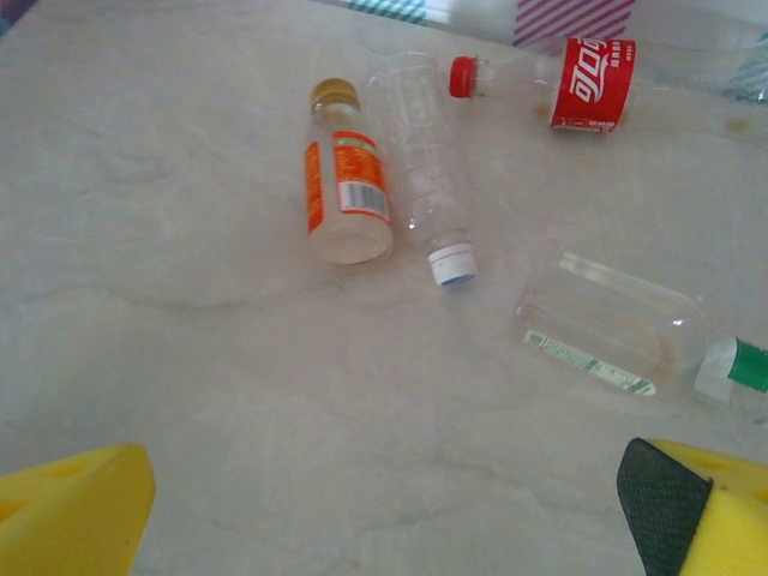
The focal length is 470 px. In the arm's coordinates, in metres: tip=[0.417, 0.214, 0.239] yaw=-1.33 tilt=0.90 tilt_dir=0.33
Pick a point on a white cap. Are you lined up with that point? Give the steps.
White cap: at (454, 267)
Going straight down, the gripper lands at: (427, 493)
Offset right in the picture ≈ 0.026 m
Offset up in the picture ≈ 0.140 m
Picture right, in the arm's axes = (cos(yaw), sin(yaw)) = (cos(-1.33), sin(-1.33)) = (0.238, -0.971)
Picture up, in the arm's axes = (-sin(yaw), cos(yaw)) = (0.971, 0.238)
Move = offset right × picture right + offset up × picture up = 0.026 × (0.238, -0.971) + 0.140 × (0.971, 0.238) = (0.142, 0.008) m
New position = tip + move = (0.417, 0.214) + (0.142, 0.008) = (0.559, 0.222) m
Length of the move = √(0.142² + 0.008²) = 0.142 m
Lined up (within 0.02 m)? 0.142 ≥ 0.02, so no
